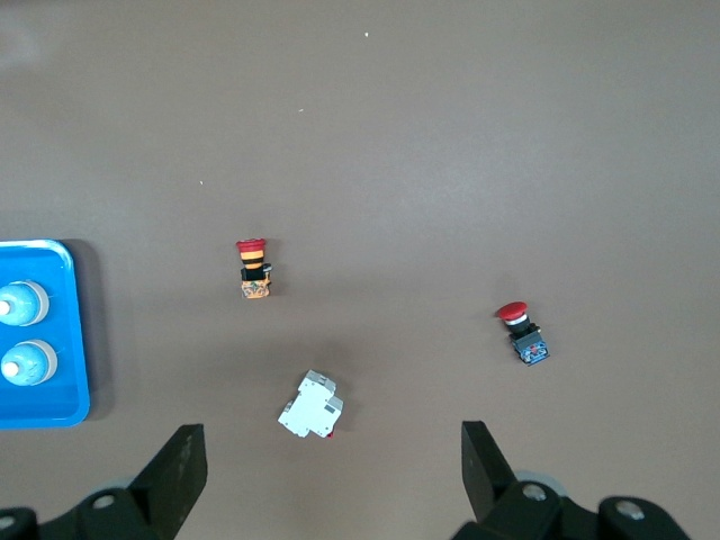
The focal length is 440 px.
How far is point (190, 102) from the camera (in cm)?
58.1
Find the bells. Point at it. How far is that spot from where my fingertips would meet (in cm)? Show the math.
Where the fingertips would meet: pixel (333, 430), depth: about 16.4 cm
Bells: pixel (20, 302), depth: about 58.8 cm
Ahead = object depth - fingertip depth = 58.8 - 16.4 = 42.4 cm
Right of the fingertips: about -45.5 cm
Down from the fingertips: about -1.8 cm
Total distance = sqrt(ahead^2 + right^2 + down^2) = sqrt(42.4^2 + (-45.5)^2 + (-1.8)^2) = 62.2 cm
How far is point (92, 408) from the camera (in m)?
0.636
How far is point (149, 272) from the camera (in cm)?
60.9
